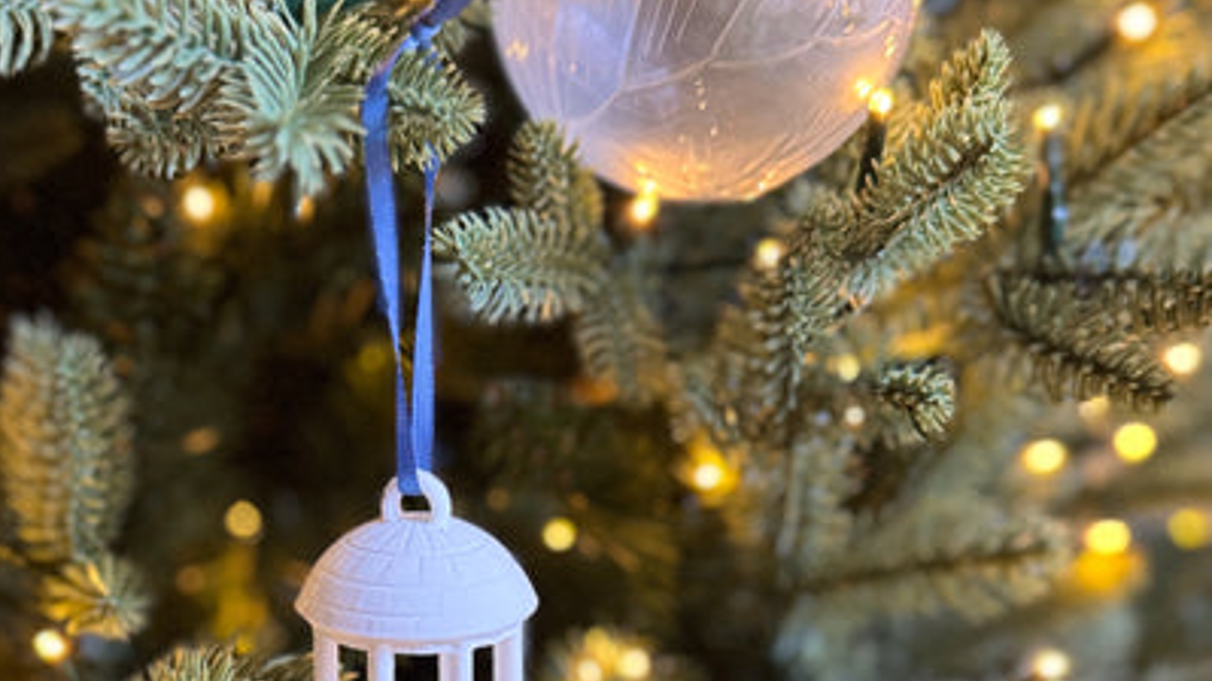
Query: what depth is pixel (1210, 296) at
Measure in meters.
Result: 0.395
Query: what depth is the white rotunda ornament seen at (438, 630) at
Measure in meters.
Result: 0.370
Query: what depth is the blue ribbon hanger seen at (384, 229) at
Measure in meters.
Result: 0.372
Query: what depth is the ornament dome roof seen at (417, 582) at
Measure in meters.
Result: 0.371
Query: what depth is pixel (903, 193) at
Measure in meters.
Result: 0.378
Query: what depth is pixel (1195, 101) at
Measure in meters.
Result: 0.424
